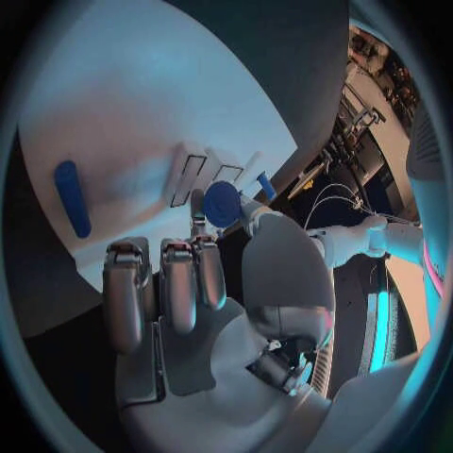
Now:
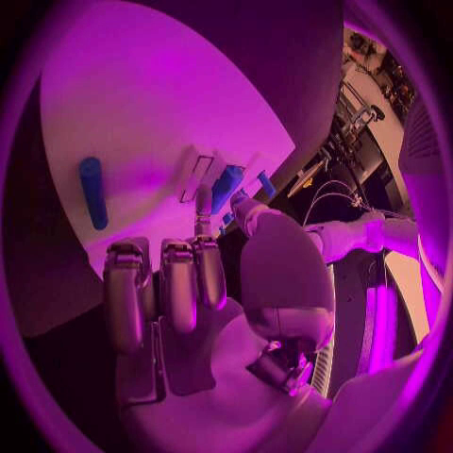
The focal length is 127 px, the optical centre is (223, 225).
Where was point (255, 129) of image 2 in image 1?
[254, 127]
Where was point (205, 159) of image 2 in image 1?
[196, 158]
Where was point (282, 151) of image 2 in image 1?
[284, 152]
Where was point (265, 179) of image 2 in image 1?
[265, 181]
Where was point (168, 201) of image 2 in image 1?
[157, 205]
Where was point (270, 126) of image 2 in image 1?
[271, 124]
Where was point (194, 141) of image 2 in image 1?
[184, 138]
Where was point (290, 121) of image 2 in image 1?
[293, 119]
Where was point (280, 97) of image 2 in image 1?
[283, 92]
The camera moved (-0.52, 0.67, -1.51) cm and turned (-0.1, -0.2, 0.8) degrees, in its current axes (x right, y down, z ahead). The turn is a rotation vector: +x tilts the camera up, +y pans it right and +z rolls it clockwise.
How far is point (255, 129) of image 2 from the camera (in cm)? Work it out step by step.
Match in image 1: (254, 127)
Lens distortion: too large to triangulate
Depth ~ 14.1 cm
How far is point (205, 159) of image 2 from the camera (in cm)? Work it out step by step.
Match in image 1: (196, 158)
Lens distortion: too large to triangulate
Depth ~ 11.2 cm
